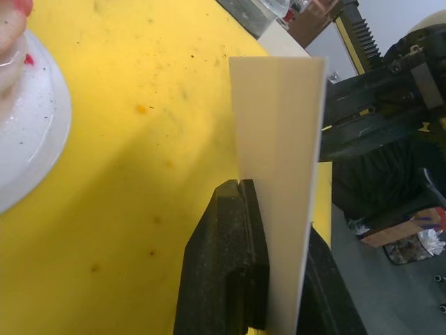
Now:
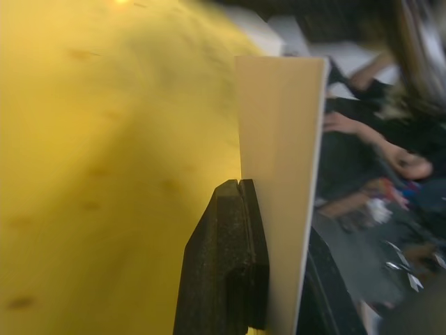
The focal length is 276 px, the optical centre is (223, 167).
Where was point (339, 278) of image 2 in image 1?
on the gripper
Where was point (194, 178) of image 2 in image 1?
hidden
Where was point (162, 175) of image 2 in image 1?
hidden
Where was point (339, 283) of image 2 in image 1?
on the gripper
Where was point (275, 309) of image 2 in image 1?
on the gripper
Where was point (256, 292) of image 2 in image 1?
on the gripper
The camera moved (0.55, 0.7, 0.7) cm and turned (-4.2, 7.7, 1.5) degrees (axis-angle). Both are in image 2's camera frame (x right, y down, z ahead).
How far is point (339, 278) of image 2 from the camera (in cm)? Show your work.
Match in image 1: it moves with the camera, so can't triangulate
Estimated depth: about 5.9 cm
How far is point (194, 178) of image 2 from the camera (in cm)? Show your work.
Match in image 1: hidden, so can't triangulate
Estimated depth: about 14.8 cm
